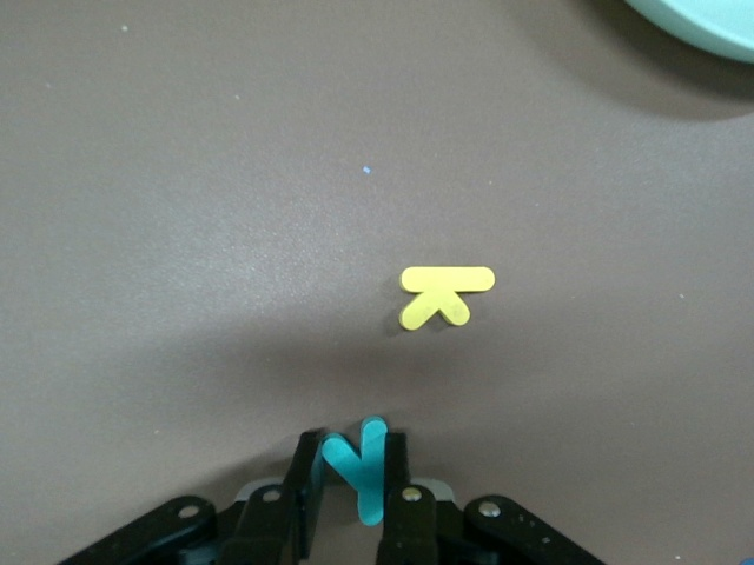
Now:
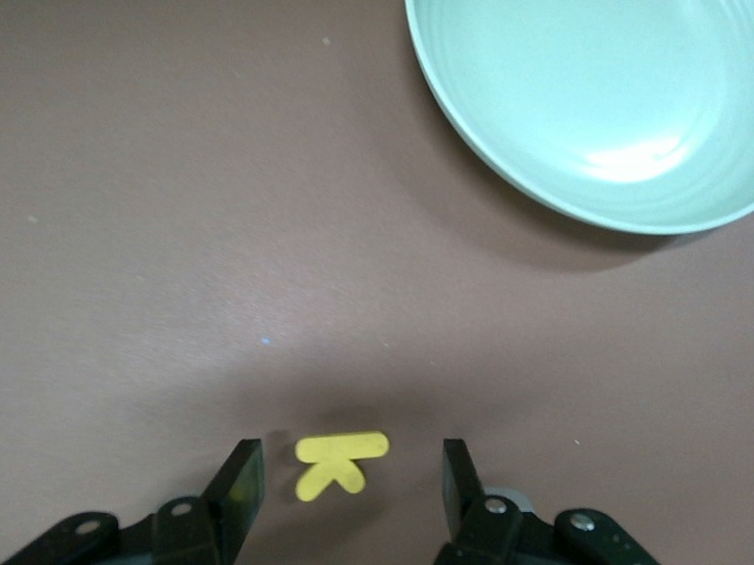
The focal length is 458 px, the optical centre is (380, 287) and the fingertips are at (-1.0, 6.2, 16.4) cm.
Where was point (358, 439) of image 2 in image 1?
[465, 271]
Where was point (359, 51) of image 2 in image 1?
out of view
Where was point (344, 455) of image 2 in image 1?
[450, 286]
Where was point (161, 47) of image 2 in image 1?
out of view
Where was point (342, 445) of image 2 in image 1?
[448, 276]
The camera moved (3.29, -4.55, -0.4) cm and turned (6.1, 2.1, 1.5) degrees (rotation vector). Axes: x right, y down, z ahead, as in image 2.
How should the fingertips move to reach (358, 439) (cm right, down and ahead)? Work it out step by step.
Same point in image 1: (465, 271)
Lens distortion: small
Corrected for the turn = (465, 271) rotated by (-6.1, -2.1, -1.5) degrees = (448, 318)
Disparity in y = 318 - 439 = -121 px
Pixels from centre = 318 - 287 = 31 px
Depth = (focal length × move down - pixels from centre × move ahead) / disparity = (458 × (-4.55) - 31 × (-0.4)) / (-121) = (-2083.9 - (-12.4)) / (-121) = -2071.5 / (-121) = 17.1 cm
Right of the camera = (x - centre x) × depth / focal length = (358 - 380) × 17.1 / 458 = -0.8 cm
Down from the camera = (y - centre y) × depth / focal length = (439 - 287) × 17.1 / 458 = 5.7 cm
From the fingertips = (right, down, depth) - fingertips = (-0.8, 5.7, 17.1) - (-1.0, 6.2, 16.4) = (0.2, -0.5, 0.7) cm
Is that point where the fingertips would close? maybe
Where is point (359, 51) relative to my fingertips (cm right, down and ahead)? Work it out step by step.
Same point in image 1: out of view, so can't triangulate
Depth by eye ≈ 20.0 cm
Right of the camera = (x - centre x) × depth / focal length = (359 - 380) × 20.0 / 458 = -0.9 cm
Down from the camera = (y - centre y) × depth / focal length = (51 - 287) × 20.0 / 458 = -10.3 cm
From the fingertips = (right, down, depth) - fingertips = (-0.9, -10.3, 20.0) - (-1.0, 6.2, 16.4) = (0.1, -16.5, 3.6) cm
Is that point where the fingertips would close? no
